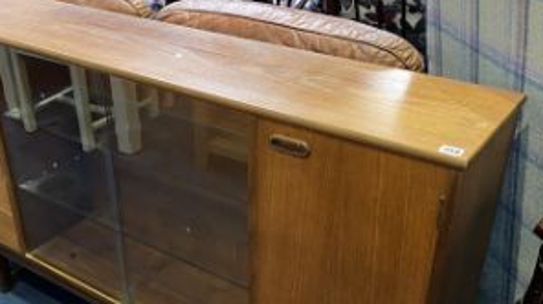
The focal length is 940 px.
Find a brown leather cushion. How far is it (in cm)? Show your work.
Location: (296, 30)
Opposite edges: (167, 6), (422, 59)
Apparent size = √((422 − 167)² + (59 − 6)²) = 260 px
Physical size ≈ 57.6 cm
Depth = focal length × physical size ÷ apparent size = 940 × 57.6 ÷ 260 = 208.2 cm
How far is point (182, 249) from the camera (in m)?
2.445
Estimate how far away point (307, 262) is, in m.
1.926
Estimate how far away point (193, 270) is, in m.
2.426
